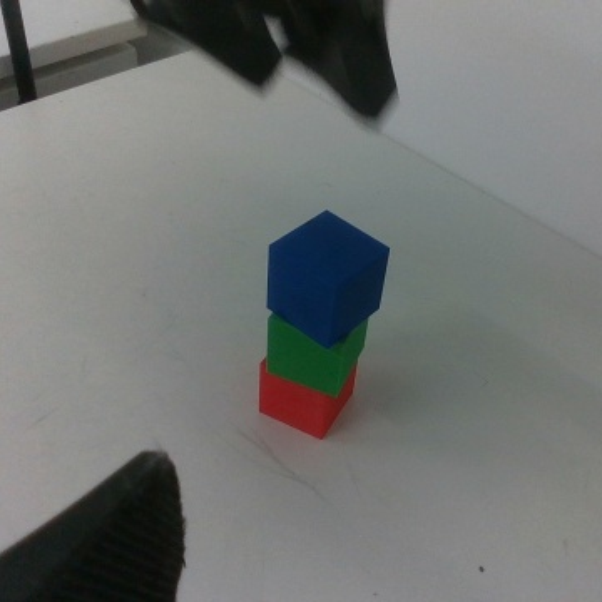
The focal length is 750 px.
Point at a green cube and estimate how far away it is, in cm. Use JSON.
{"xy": [303, 362], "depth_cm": 47.7}
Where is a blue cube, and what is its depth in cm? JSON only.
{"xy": [326, 258], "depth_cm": 42.9}
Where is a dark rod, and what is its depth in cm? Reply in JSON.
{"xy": [14, 42], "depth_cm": 82.8}
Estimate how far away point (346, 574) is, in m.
0.449
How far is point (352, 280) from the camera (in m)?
0.423
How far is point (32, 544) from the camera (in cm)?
8.6
